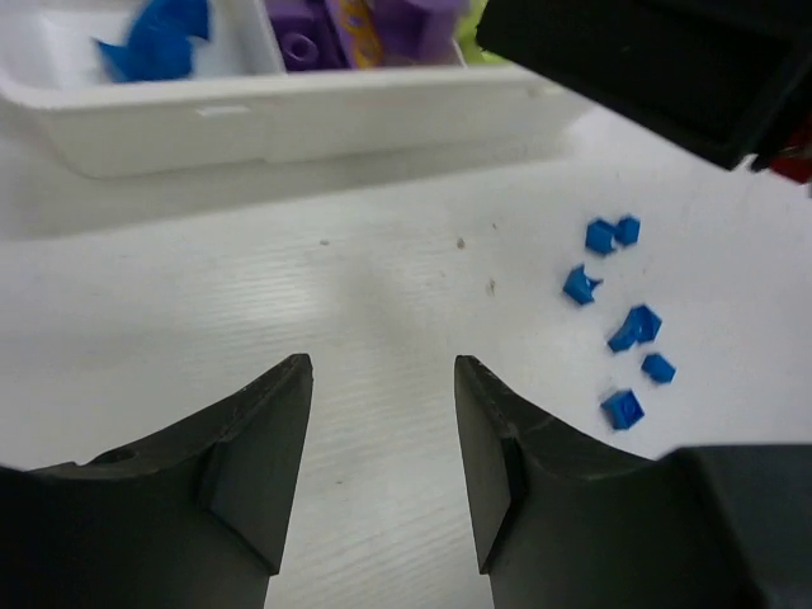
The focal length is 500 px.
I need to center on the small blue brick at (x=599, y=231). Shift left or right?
right
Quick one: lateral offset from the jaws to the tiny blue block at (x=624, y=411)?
11.8 centimeters right
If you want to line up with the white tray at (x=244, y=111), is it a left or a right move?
left
